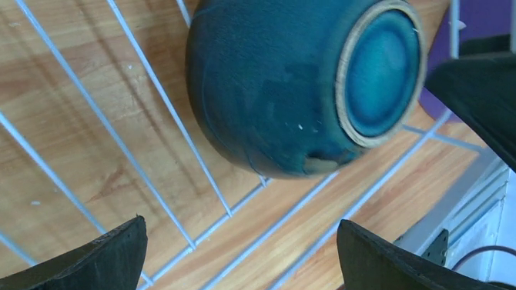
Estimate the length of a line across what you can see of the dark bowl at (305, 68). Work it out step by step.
Actual span ~ 11.0 cm
Edge pixels: (188, 88), (420, 88)
Span in the image = 420 - 188 = 232 px
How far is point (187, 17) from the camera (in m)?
0.176
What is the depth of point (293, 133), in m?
0.140
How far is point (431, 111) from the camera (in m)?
0.344
